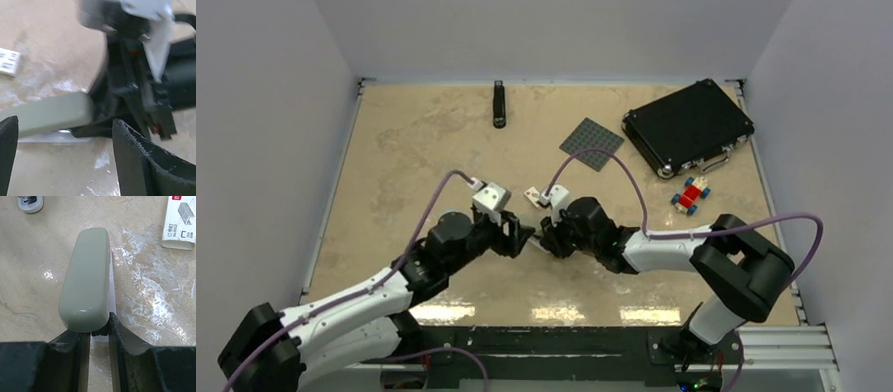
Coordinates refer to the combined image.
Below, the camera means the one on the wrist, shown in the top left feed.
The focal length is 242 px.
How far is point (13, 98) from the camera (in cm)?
28.9
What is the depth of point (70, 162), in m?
0.272
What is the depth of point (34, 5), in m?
0.355
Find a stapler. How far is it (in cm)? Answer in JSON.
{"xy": [52, 115], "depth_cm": 21.9}
